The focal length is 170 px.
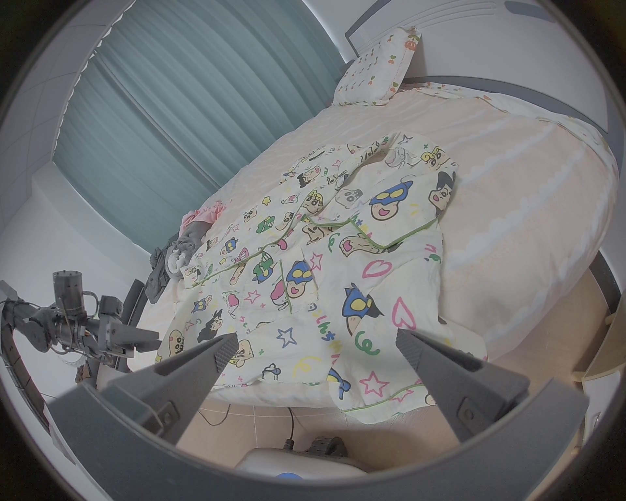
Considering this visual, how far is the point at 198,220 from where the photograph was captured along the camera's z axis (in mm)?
587

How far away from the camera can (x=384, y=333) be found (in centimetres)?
11.5

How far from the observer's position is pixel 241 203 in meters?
0.544

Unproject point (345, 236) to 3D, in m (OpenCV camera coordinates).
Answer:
(0.030, -0.013, 0.155)

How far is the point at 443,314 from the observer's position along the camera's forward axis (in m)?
0.100

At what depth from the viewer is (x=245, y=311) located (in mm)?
200

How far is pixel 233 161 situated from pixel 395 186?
162.7 centimetres

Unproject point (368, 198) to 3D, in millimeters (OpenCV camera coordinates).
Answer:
(65, -62, 191)

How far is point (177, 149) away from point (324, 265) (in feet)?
6.076

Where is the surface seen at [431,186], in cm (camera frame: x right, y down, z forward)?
(11.5, -6.2, 13.7)

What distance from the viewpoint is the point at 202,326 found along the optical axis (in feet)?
0.792

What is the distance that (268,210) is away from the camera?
35.5cm

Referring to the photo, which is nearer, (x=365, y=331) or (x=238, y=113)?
(x=365, y=331)

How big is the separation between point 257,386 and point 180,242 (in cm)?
66.7

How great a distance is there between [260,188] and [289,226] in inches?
13.18

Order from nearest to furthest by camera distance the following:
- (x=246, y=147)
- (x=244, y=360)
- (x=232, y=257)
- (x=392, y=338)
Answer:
(x=392, y=338)
(x=244, y=360)
(x=232, y=257)
(x=246, y=147)

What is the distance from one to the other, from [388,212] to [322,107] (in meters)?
1.620

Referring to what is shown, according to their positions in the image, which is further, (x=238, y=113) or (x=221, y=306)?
(x=238, y=113)

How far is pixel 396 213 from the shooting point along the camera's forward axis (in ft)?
0.469

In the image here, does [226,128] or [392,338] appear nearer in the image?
[392,338]

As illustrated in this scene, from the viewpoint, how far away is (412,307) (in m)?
0.094

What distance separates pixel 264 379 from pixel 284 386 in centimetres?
2.2

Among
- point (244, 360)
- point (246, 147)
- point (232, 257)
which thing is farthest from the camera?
point (246, 147)
